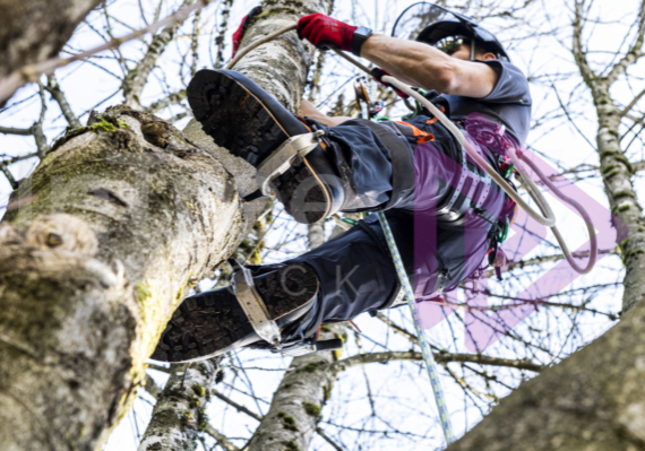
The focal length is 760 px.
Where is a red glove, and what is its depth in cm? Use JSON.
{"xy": [326, 32], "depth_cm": 221.3}
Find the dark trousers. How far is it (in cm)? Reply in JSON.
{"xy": [409, 223], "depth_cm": 239.0}
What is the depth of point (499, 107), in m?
2.403
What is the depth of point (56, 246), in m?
1.318
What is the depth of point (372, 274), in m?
2.255
